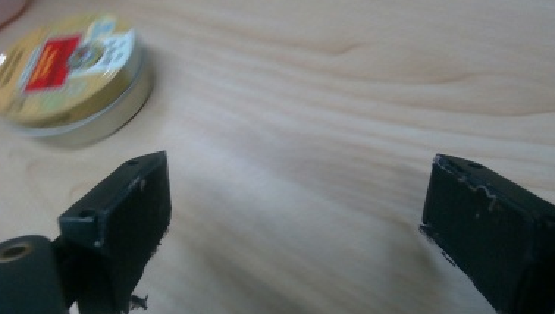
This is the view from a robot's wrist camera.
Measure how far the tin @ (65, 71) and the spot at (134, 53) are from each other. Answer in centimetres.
The distance is about 3.1 cm.
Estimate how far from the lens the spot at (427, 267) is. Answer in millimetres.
Somewhere near 104 mm.
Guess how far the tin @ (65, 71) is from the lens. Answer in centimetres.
I'd estimate 13.8 cm.
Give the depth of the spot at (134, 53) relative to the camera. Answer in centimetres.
The depth is 14.4 cm.
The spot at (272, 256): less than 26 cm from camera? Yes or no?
Yes.
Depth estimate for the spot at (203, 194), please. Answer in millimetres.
The spot at (203, 194) sits about 124 mm away.
